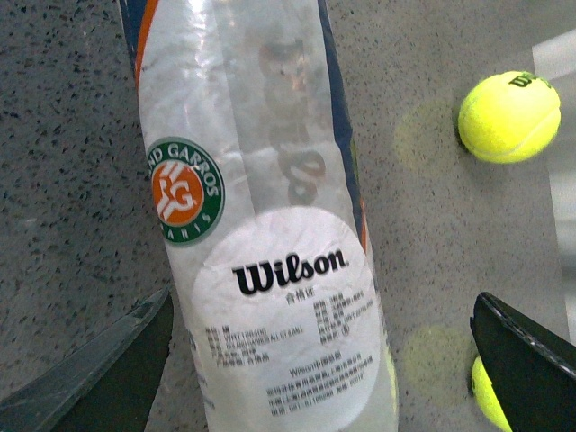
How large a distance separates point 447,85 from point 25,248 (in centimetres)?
29.9

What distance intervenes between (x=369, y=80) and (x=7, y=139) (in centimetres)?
19.7

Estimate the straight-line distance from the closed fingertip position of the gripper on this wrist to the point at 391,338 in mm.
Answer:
153

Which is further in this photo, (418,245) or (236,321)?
(418,245)

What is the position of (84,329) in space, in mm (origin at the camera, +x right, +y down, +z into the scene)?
(-76, 41, 132)

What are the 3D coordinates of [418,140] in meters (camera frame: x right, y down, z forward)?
(0.094, -0.058, 0.260)

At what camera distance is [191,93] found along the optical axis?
88 millimetres

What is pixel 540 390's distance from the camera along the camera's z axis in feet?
0.247

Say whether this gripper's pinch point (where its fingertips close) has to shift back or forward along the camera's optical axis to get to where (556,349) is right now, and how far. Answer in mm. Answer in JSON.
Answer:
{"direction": "back", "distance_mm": 26}

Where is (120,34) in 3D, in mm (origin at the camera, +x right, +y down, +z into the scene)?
(-69, -76, 145)

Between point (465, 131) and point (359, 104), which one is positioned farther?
point (465, 131)

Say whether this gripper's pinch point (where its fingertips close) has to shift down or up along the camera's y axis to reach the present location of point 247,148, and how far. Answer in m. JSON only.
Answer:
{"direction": "up", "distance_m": 0.040}

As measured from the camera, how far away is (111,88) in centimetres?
14.2

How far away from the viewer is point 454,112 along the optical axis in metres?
0.291

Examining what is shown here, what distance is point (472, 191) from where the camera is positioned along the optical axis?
0.301 meters

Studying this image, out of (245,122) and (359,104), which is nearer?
(245,122)

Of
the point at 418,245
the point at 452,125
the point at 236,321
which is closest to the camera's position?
the point at 236,321

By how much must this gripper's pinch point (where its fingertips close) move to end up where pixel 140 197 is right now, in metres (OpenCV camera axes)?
(-0.068, -0.032, 0.046)

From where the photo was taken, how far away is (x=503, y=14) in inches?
14.09

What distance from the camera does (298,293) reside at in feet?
0.297

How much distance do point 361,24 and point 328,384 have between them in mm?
223

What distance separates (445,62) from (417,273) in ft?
0.568

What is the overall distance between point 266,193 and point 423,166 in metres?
0.203

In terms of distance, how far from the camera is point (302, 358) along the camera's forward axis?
3.58 inches

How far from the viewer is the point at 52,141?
13.0 cm

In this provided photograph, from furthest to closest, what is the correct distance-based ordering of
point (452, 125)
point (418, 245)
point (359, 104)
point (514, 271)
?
point (514, 271) → point (452, 125) → point (418, 245) → point (359, 104)
